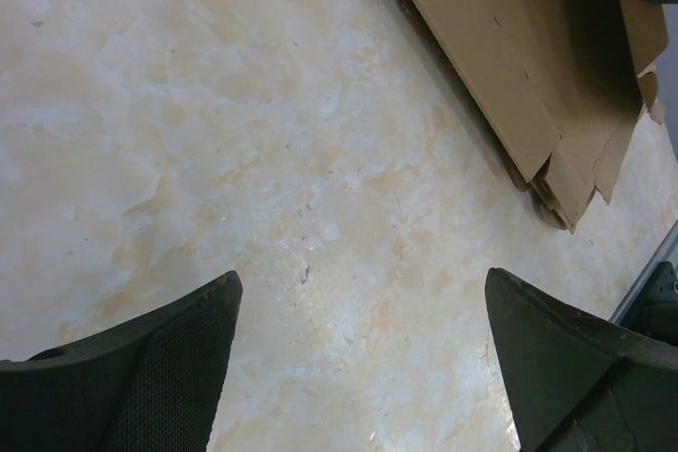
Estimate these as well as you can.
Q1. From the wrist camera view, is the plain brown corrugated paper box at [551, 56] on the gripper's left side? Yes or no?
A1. No.

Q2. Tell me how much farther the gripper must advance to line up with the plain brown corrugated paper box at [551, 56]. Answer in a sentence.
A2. Looking down the gripper's axis, the fingertips are behind the plain brown corrugated paper box at [551, 56] by 27 centimeters.

